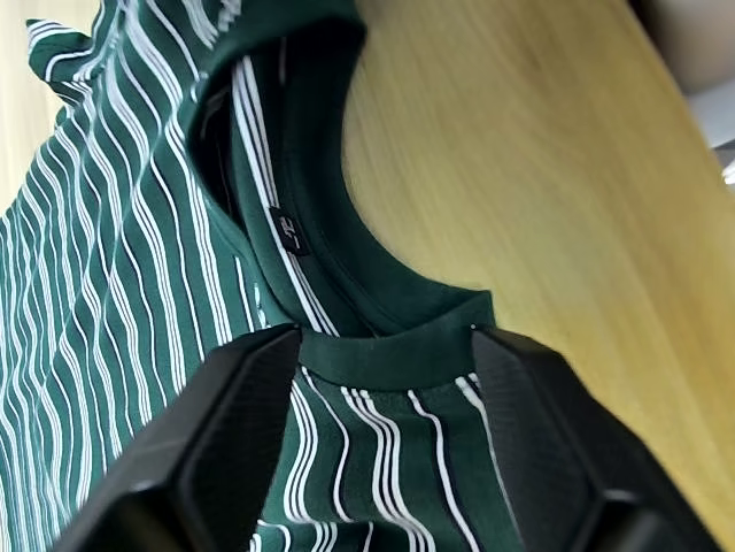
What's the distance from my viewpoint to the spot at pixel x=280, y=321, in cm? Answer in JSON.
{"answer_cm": 11.7}
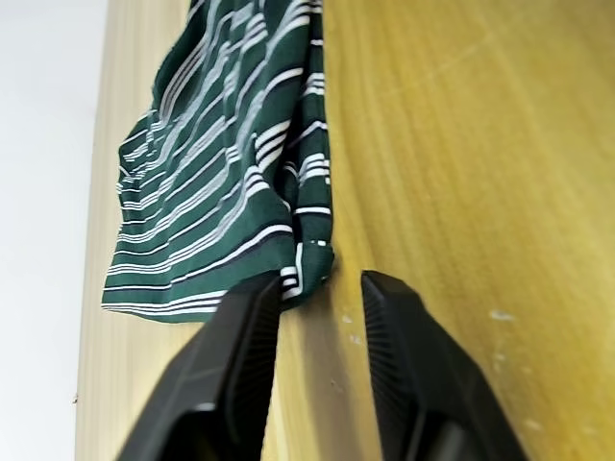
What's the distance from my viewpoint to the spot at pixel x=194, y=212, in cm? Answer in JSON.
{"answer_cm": 19.6}
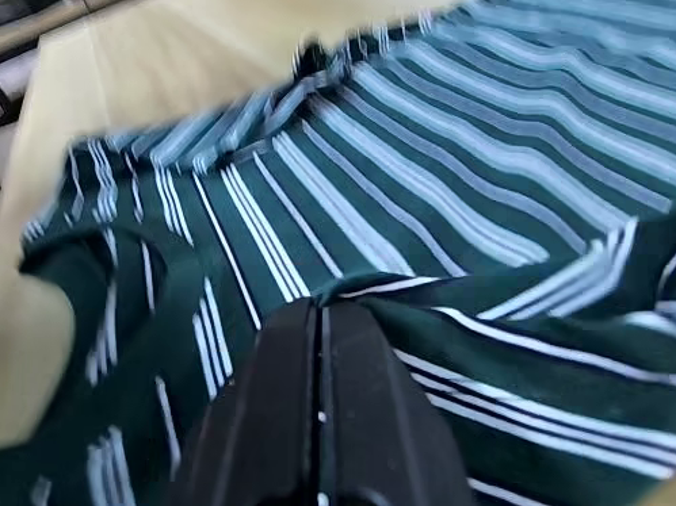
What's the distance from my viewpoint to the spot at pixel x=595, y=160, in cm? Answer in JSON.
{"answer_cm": 16.9}
